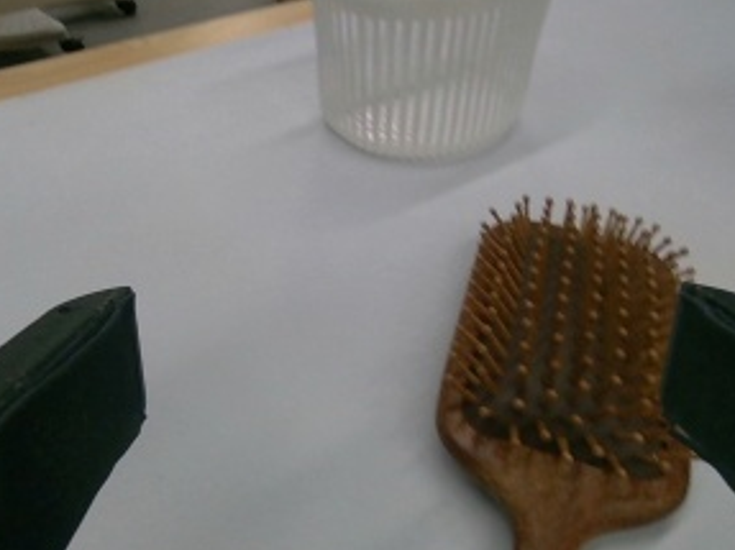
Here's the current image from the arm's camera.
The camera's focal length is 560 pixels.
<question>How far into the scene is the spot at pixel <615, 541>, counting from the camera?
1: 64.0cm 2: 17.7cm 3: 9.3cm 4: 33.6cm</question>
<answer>2: 17.7cm</answer>
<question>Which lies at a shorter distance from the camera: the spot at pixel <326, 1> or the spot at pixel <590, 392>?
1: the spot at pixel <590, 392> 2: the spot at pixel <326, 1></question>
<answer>1: the spot at pixel <590, 392></answer>
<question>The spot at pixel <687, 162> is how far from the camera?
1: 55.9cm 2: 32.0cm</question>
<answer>2: 32.0cm</answer>
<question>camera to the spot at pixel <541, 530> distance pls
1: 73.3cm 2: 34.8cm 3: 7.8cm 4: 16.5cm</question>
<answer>4: 16.5cm</answer>
